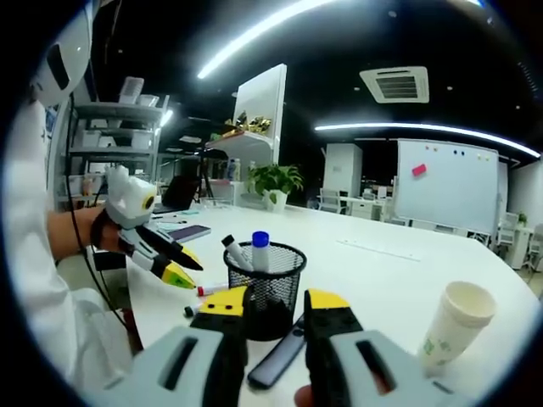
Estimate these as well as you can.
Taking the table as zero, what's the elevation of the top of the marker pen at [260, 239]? It reaches 138 millimetres.
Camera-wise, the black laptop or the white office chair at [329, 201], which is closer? Closer: the black laptop
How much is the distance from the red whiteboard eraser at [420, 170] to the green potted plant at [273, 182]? I get 1056 millimetres.
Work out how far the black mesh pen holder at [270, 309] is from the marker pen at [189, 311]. I'd say 112 millimetres.
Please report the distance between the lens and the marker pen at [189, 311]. The camera is 176 millimetres from the marker pen at [189, 311].
